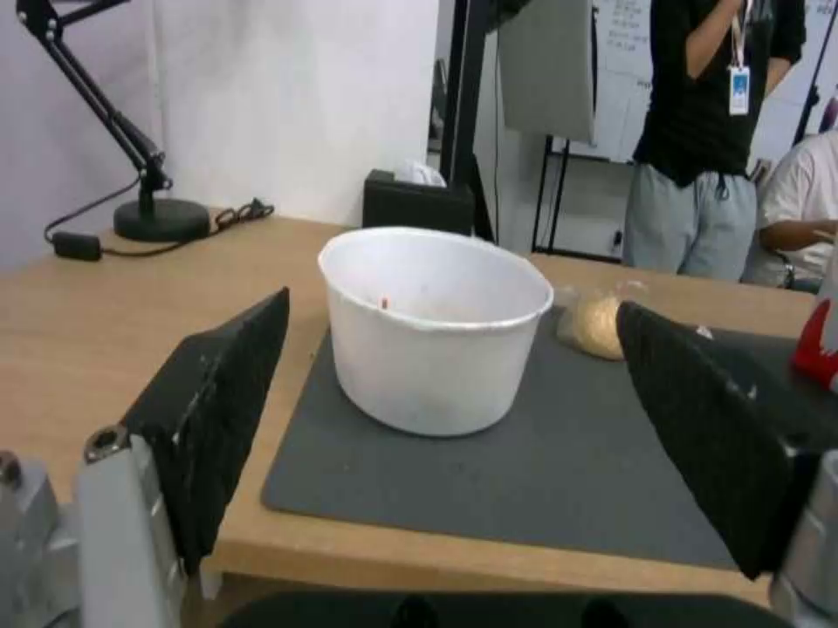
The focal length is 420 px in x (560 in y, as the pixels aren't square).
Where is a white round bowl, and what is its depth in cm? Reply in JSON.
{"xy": [432, 360], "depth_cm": 34.4}
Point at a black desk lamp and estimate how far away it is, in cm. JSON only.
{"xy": [147, 219], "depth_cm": 69.2}
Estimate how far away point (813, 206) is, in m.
1.749
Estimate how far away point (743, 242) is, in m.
1.501
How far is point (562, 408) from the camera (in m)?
0.439
